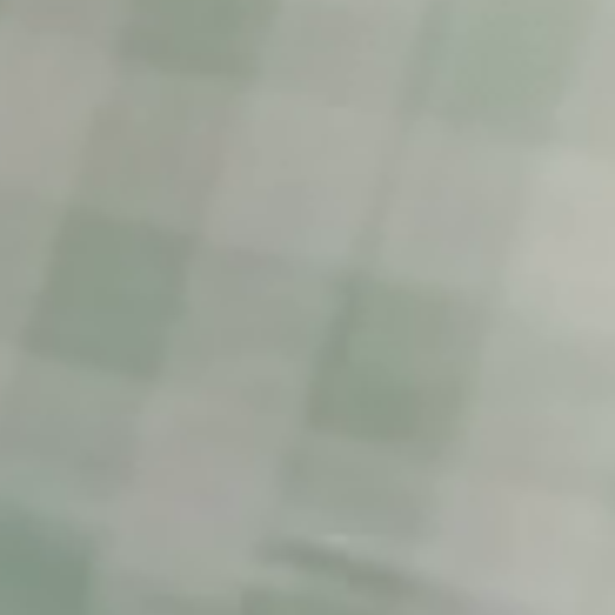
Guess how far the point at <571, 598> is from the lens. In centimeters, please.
36.9 cm
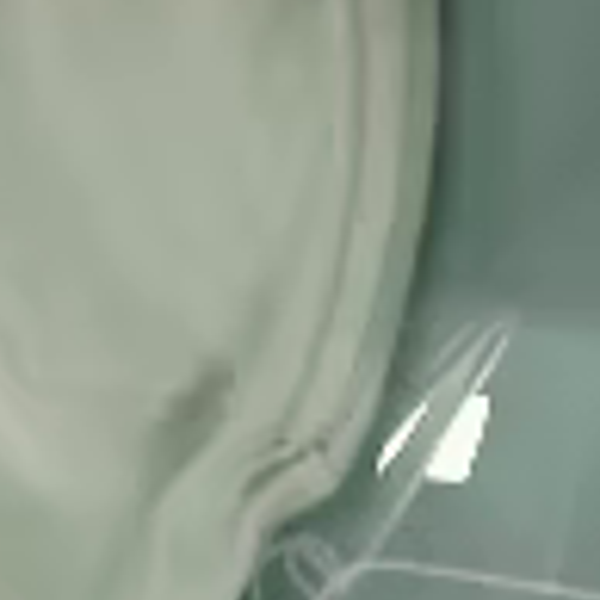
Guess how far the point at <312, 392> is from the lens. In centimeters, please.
21.6 cm
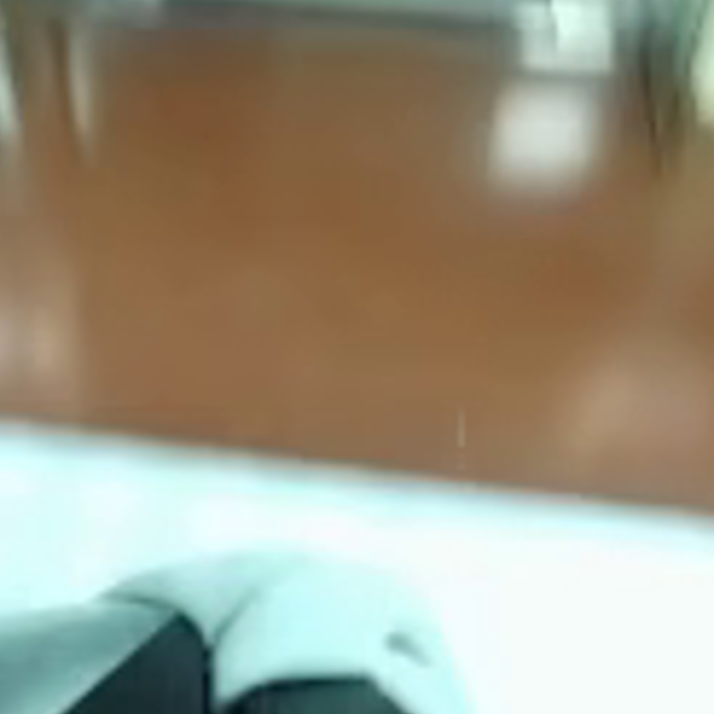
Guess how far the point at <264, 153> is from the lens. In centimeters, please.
93.1 cm
